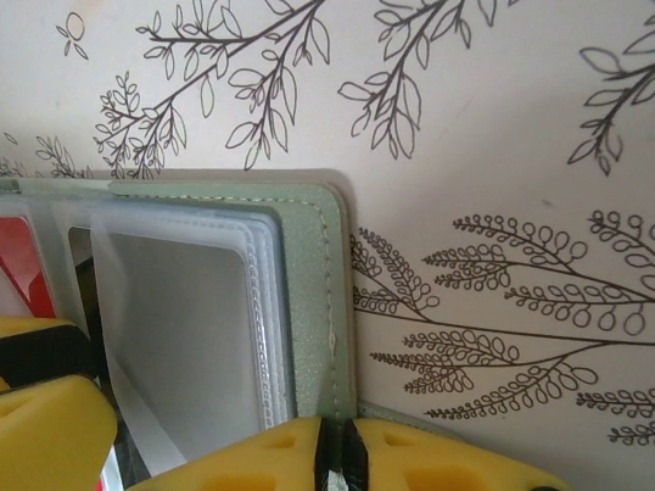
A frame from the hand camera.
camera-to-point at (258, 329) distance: 92mm
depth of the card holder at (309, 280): 85mm
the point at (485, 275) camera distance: 71mm
